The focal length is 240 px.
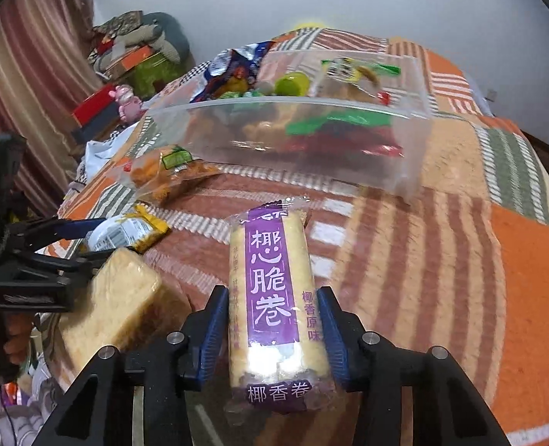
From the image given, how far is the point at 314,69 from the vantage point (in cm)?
24.4

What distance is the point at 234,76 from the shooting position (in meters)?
0.206

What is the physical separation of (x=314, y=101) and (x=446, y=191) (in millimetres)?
133

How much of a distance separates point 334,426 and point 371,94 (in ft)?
0.681

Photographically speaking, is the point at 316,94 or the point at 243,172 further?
the point at 243,172

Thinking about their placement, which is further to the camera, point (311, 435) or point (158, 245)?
point (158, 245)

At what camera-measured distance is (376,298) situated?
0.117 meters

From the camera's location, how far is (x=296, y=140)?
0.551ft

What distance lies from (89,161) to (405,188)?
33.11 inches

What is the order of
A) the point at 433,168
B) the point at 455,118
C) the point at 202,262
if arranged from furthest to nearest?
the point at 455,118 → the point at 433,168 → the point at 202,262

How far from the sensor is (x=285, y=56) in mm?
244

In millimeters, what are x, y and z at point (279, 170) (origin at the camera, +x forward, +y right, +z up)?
(202, 4, 45)

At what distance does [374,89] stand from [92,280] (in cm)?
23.3

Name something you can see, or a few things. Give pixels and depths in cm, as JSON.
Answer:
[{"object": "bed", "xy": [450, 288], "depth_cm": 11.0}, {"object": "purple roll pack", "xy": [272, 288], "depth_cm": 10.3}]

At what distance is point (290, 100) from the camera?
14.0 centimetres

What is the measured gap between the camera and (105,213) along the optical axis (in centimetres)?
21.9

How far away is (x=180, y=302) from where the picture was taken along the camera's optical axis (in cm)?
11.5

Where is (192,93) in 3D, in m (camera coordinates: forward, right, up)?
(0.248, -0.098, 0.159)
